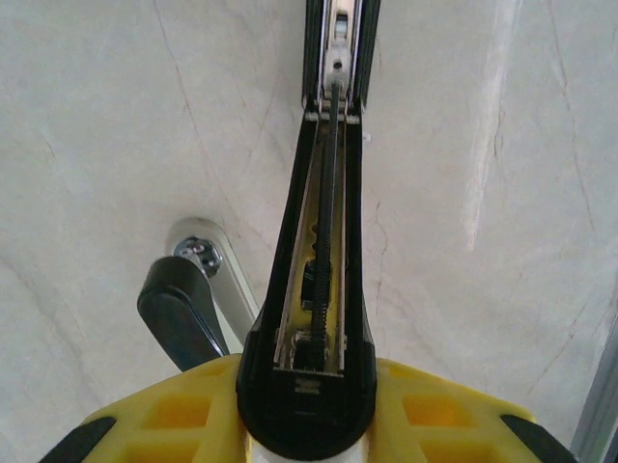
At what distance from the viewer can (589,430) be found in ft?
0.883

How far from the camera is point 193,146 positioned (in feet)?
0.660

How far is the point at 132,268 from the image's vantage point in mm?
229

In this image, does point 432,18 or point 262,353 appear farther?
point 432,18

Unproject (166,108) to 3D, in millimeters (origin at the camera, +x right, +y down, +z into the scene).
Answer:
(-70, -64, 194)

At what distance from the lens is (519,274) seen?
0.746 ft

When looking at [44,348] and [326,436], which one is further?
[44,348]

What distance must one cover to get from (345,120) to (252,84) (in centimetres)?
7.8

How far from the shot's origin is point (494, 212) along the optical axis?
213mm

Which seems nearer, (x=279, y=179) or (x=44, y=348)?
(x=279, y=179)

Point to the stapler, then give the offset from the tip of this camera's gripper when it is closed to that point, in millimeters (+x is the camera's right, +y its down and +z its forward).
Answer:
(323, 280), offset (4, -24, -6)

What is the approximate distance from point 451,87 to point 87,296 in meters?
0.243

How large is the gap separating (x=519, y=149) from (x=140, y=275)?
228 millimetres

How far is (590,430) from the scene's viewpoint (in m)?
0.269

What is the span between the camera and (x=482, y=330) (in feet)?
0.797

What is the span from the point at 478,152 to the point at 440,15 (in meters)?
0.070

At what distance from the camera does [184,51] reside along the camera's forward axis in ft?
0.603

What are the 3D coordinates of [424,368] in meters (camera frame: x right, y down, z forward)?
(0.082, 0.092, 0.255)
